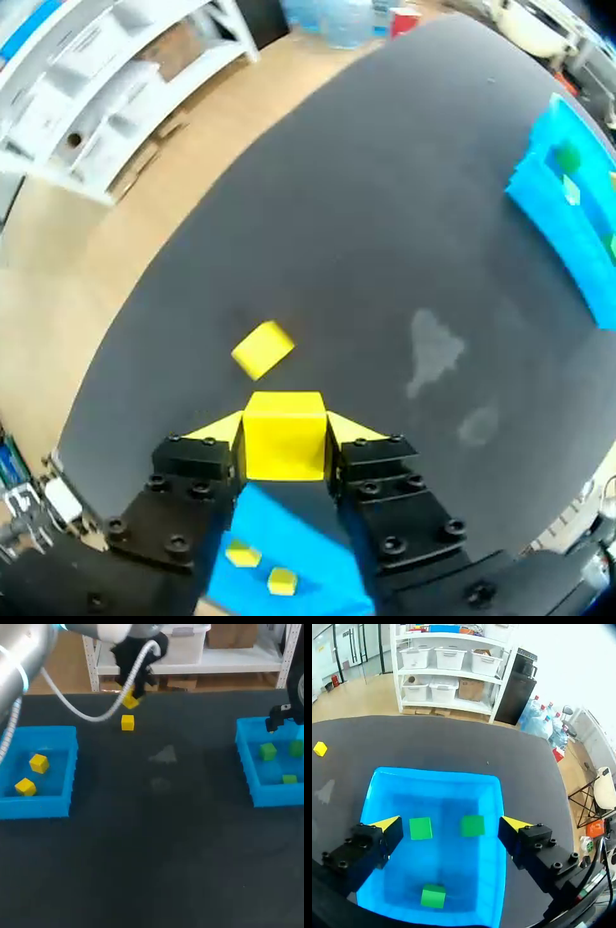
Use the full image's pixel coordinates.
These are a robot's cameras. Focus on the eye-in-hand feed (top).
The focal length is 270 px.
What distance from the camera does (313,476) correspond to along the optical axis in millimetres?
108

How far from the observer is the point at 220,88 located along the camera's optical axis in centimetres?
100.2

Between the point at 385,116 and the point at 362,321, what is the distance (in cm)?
21.3

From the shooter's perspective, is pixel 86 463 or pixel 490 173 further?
pixel 86 463

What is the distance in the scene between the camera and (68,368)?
107.4cm

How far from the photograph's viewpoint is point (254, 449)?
10.6 cm

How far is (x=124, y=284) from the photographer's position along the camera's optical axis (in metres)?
1.04

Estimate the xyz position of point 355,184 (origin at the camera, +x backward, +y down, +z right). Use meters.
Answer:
(-0.224, -0.111, 0.044)

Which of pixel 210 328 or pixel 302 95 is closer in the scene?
pixel 210 328

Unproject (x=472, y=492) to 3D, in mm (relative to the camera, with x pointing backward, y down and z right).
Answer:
(-206, 203, 191)

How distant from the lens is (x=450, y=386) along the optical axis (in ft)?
0.70

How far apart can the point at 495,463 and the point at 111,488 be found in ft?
1.70

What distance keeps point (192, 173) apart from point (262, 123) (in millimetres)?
387

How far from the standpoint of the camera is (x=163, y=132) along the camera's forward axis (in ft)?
3.19

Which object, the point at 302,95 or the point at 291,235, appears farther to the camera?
the point at 302,95

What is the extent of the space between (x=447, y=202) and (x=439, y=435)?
217 millimetres

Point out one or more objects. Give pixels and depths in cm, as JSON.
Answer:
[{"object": "yellow cube", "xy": [285, 438], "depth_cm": 10.6}]

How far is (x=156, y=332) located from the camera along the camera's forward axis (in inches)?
9.65
